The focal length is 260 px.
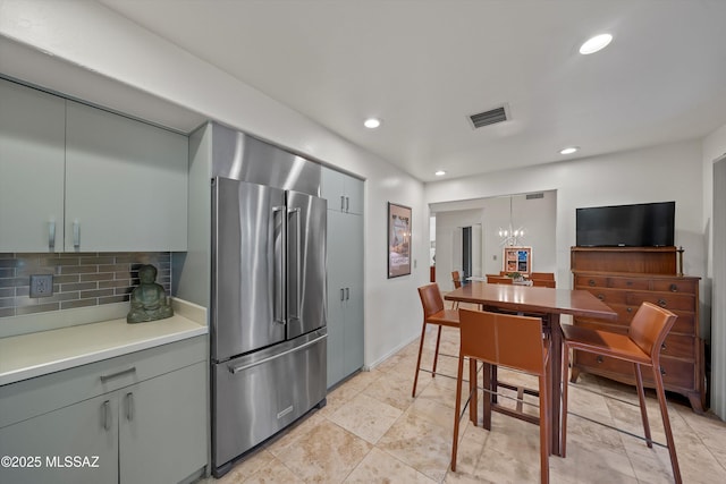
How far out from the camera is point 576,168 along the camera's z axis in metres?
3.23

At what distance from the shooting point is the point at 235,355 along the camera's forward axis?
172 centimetres

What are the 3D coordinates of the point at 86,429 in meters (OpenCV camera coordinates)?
(-1.28, 0.87, 1.22)

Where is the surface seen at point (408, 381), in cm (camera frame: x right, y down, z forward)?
(49, 149, 281)

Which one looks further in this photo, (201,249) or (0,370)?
(201,249)

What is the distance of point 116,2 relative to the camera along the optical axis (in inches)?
48.4

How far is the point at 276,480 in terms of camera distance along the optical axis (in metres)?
1.61

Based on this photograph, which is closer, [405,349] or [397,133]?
[397,133]

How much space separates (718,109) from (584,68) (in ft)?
4.94

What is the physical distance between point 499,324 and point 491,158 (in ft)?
7.80

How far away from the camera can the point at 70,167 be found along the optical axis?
141 cm

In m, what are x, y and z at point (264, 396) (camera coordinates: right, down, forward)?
(-0.70, 1.09, 1.86)

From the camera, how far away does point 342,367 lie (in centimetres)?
269

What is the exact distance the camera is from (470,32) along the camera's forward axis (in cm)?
137

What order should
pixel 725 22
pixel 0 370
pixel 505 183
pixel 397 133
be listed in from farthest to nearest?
pixel 505 183, pixel 397 133, pixel 725 22, pixel 0 370

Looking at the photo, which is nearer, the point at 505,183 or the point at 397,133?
the point at 397,133

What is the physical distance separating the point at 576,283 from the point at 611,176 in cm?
135

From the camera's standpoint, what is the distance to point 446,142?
2783 millimetres

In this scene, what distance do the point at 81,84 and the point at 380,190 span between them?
101 inches

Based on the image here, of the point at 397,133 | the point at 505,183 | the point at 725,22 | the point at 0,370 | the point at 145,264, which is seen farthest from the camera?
the point at 505,183

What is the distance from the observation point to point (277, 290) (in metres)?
1.93

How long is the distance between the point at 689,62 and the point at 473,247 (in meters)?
6.32

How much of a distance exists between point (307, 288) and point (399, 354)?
2.03 m
